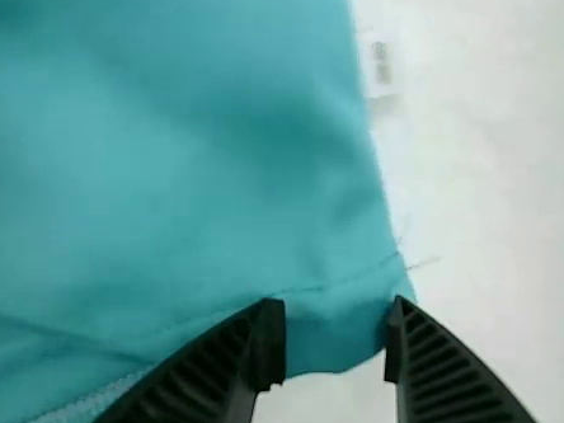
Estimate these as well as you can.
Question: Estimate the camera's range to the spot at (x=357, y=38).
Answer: 13.4 centimeters

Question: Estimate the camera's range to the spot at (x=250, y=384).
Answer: 11.7 centimeters

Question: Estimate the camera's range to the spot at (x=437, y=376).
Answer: 10.0 centimeters

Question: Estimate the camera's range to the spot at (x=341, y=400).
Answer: 16.5 centimeters

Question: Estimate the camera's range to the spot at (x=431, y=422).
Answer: 9.0 centimeters

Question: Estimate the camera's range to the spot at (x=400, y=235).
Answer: 15.1 centimeters

